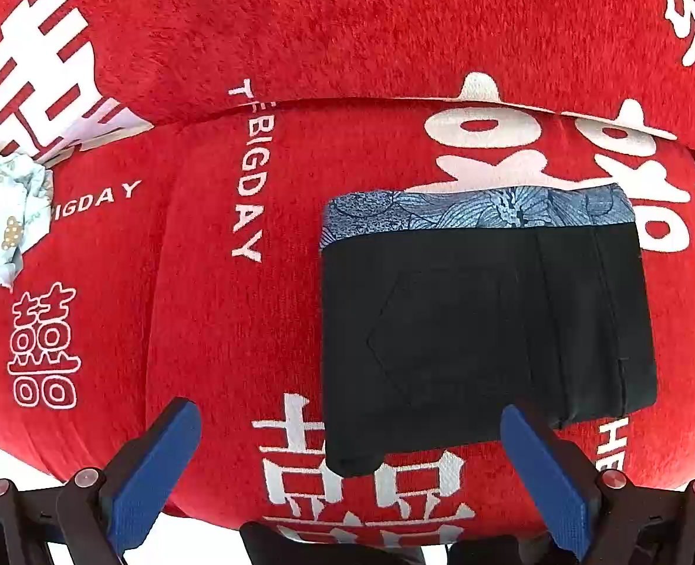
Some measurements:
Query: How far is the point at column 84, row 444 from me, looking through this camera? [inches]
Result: It's roughly 13.5 in from the lens.
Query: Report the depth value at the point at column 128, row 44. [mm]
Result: Approximately 277 mm.
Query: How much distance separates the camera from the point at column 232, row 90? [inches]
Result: Approximately 14.2 in.
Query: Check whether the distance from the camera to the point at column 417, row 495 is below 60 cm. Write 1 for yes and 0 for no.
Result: 1
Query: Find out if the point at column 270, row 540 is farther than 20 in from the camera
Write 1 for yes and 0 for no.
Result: 0
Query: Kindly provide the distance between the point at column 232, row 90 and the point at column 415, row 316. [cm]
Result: 32.3 cm or so.
